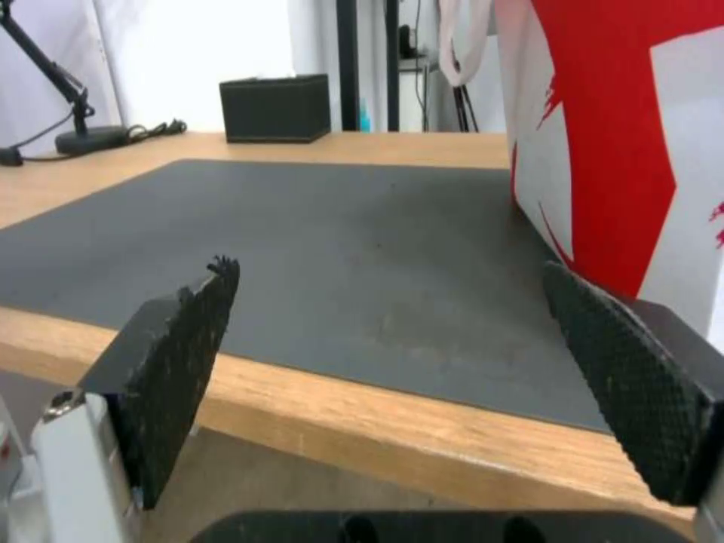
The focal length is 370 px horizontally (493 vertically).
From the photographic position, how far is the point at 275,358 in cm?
24.4

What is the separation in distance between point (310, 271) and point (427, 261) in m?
0.106

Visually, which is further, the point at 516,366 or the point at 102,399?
the point at 516,366

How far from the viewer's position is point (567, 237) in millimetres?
246

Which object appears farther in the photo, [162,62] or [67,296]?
[162,62]

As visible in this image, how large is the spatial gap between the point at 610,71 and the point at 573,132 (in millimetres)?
34

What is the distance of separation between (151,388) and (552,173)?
0.816 feet

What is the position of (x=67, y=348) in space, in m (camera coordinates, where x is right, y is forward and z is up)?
(-0.224, 0.273, -0.045)

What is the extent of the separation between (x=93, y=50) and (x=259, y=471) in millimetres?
991

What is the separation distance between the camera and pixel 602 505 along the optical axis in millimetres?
161

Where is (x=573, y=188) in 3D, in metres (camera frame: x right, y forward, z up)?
(0.130, 0.226, 0.037)

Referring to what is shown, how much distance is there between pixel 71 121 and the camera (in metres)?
1.041

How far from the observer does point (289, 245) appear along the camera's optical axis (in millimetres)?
373

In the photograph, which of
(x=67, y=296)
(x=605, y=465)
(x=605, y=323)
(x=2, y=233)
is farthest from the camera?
(x=2, y=233)

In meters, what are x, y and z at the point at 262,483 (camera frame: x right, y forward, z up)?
(-0.308, 1.099, -0.489)

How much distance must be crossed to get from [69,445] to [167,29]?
1.065 meters

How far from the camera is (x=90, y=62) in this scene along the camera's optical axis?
95.9 centimetres

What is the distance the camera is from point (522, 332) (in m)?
0.248

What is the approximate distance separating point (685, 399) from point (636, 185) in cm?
14.5

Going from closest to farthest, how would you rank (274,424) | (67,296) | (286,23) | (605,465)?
1. (605,465)
2. (274,424)
3. (67,296)
4. (286,23)

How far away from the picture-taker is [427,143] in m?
0.703

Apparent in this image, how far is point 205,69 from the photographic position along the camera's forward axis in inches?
35.91

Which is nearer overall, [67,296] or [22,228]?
[67,296]
